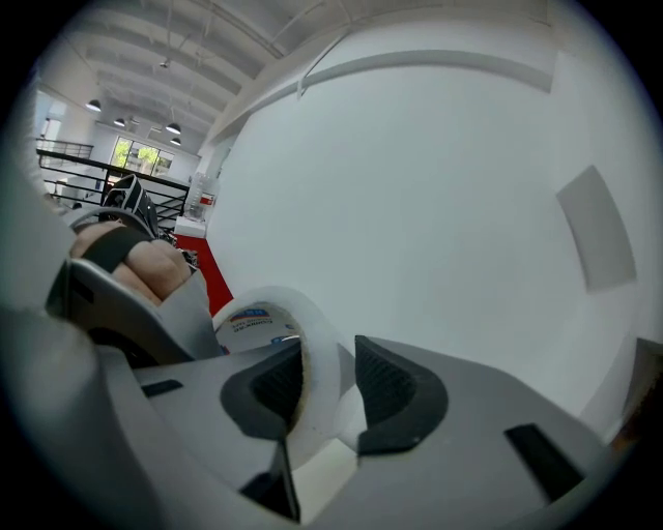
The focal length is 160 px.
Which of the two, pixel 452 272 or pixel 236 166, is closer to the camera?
pixel 452 272

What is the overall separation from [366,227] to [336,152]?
1.123 ft

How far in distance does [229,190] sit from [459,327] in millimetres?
1615

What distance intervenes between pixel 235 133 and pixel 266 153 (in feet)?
7.757

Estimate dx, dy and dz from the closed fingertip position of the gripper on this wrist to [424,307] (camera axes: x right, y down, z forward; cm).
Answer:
(22.6, 5.8, 22.4)

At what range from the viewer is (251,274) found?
738mm

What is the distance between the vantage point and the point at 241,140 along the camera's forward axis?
4.150ft

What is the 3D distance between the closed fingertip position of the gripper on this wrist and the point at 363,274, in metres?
0.332

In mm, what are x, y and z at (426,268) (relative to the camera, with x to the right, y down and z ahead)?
(225, 18, 339)

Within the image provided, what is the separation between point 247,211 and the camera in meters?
0.858

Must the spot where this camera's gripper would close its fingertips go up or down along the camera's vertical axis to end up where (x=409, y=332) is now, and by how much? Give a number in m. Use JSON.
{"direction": "down", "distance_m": 0.122}

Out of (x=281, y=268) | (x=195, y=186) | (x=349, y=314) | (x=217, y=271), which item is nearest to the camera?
(x=349, y=314)

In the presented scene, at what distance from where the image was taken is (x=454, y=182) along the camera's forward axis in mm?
311

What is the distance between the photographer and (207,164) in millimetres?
3915

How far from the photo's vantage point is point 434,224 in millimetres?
336

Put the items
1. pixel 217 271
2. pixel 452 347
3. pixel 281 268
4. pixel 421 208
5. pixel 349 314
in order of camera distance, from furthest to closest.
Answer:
pixel 217 271
pixel 281 268
pixel 349 314
pixel 421 208
pixel 452 347

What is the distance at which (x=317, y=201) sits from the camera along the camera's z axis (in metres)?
0.547

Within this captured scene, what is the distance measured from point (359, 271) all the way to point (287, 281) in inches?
11.61

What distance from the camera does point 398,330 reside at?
0.355 metres

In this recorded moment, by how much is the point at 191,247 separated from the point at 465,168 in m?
1.731

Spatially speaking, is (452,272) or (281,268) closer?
(452,272)

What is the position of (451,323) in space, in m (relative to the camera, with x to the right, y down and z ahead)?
(0.272, 0.142, 0.292)

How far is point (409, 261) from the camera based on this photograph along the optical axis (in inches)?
14.25

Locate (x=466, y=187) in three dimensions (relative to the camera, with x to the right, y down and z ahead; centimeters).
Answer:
(33.4, -18.1, 29.4)

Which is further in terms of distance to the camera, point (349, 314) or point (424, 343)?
point (349, 314)

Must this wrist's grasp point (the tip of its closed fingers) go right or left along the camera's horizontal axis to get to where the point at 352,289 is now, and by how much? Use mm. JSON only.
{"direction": "right", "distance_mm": 67}

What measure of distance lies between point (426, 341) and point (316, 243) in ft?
1.406
